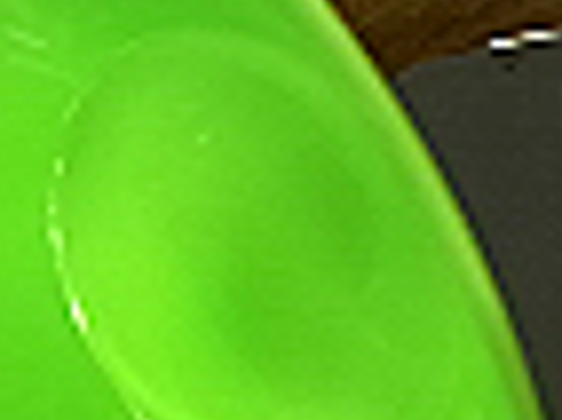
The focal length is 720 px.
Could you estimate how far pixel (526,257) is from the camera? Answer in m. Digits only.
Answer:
0.441
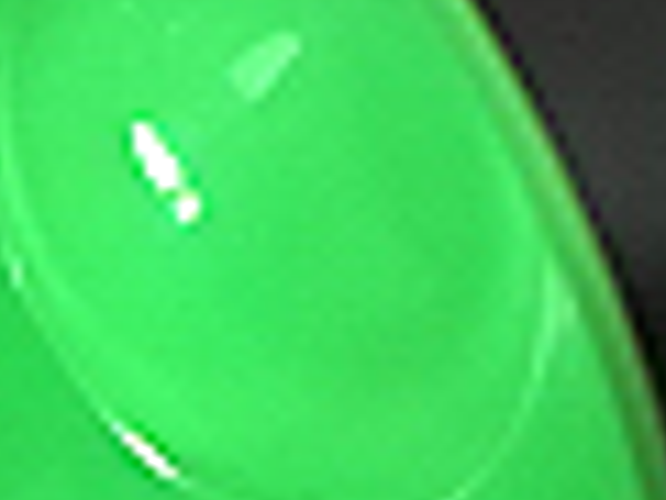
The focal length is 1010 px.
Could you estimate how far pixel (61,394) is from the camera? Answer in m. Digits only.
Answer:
0.207
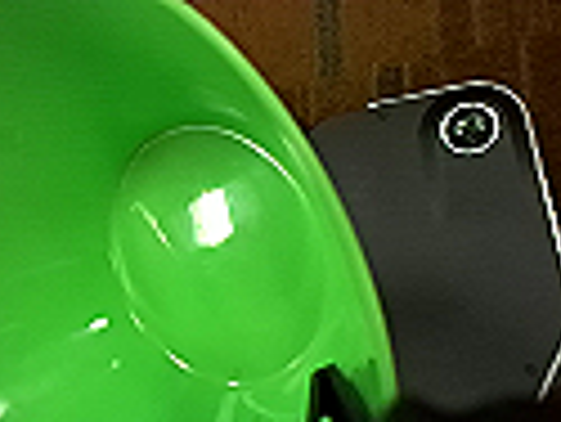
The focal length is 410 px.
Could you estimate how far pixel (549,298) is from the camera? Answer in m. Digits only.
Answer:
0.381
